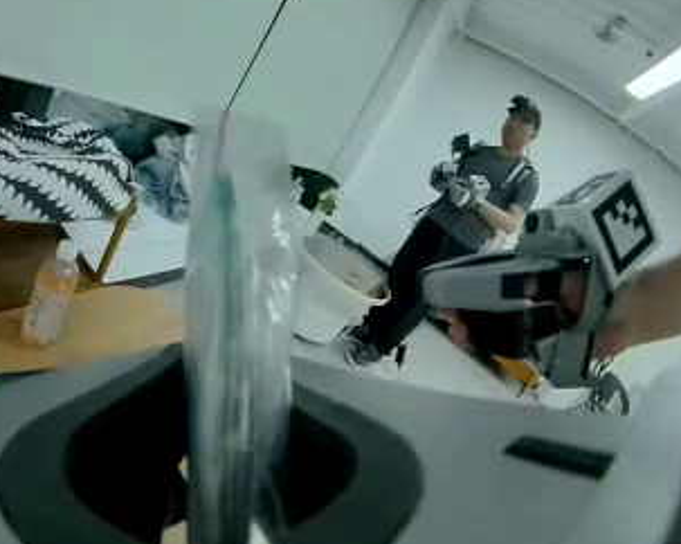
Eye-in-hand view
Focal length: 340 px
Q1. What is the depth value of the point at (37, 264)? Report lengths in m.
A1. About 0.553 m

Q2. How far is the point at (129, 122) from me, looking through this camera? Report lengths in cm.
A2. About 125.7 cm

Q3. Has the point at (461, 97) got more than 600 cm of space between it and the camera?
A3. No

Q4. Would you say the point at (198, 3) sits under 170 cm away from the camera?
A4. Yes

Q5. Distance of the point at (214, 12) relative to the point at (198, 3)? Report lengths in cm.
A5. About 9.0 cm

